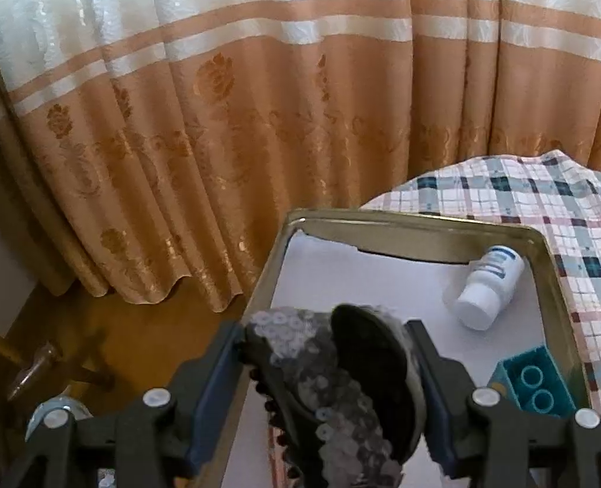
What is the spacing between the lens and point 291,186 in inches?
28.90

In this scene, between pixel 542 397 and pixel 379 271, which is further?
pixel 379 271

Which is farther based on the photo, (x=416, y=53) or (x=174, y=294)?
(x=174, y=294)

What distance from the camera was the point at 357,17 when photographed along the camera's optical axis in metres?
0.46

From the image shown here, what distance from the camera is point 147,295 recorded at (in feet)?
3.29

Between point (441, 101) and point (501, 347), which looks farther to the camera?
point (441, 101)

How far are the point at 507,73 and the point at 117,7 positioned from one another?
2.101ft

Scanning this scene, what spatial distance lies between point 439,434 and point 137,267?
0.98 meters

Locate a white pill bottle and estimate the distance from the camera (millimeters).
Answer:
(488, 288), 211 millimeters

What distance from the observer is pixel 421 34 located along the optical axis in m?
0.44

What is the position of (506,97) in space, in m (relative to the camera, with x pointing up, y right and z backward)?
(0.222, 0.309, -0.446)

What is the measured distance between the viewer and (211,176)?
648mm

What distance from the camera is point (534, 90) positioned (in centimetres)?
42.4

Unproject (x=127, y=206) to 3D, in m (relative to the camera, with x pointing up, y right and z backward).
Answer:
(0.090, -0.429, -0.817)

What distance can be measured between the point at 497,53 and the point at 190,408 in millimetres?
558

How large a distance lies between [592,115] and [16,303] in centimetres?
167.3

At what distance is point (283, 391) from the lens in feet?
0.31

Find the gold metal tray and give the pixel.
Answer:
(561, 306)

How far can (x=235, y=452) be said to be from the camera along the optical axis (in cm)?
18.2
